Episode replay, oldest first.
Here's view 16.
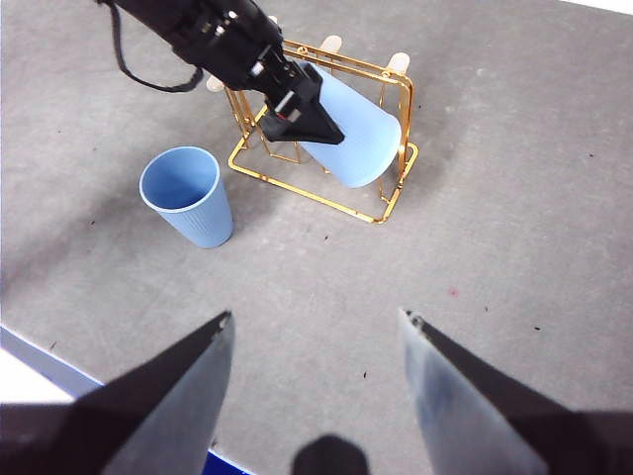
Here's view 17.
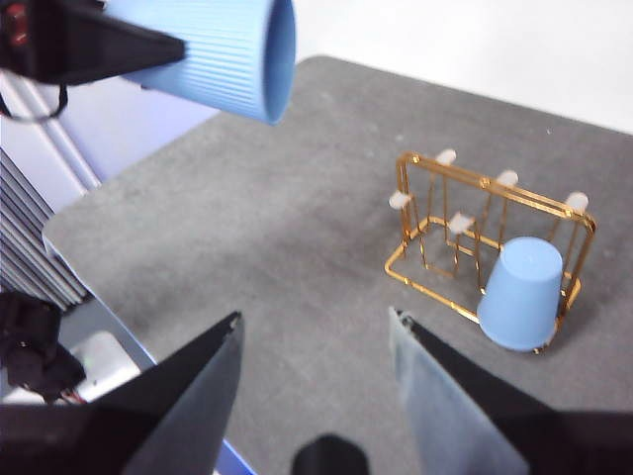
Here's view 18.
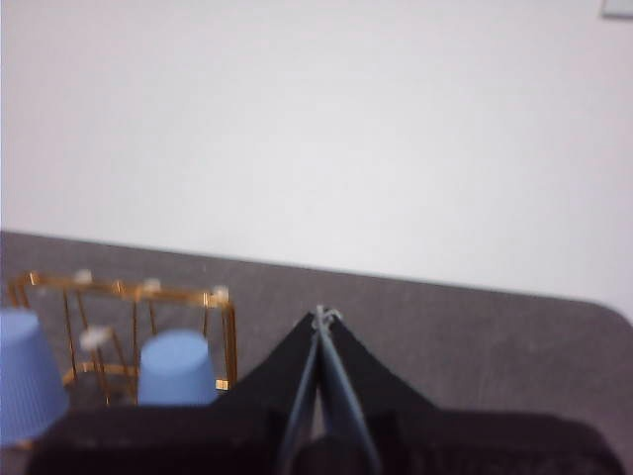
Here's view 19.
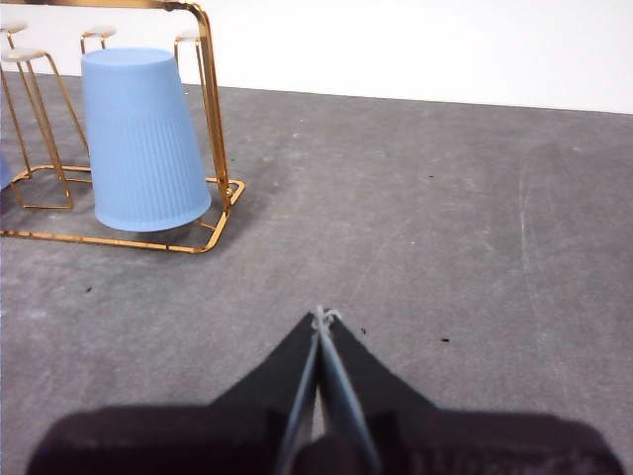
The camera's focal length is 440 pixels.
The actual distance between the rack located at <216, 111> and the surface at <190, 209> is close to 9.0 centimetres.
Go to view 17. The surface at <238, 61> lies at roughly 25.3 centimetres from the camera.
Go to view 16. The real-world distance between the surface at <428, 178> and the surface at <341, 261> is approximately 15.8 centimetres.
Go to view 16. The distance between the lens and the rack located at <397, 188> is 55.7 centimetres.
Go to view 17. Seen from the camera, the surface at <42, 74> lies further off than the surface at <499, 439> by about 18.4 centimetres.
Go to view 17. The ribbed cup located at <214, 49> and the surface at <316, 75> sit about 87.1 centimetres from each other.
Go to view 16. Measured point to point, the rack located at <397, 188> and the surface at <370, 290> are 13.8 centimetres apart.
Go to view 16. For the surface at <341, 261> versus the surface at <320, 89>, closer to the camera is the surface at <320, 89>.
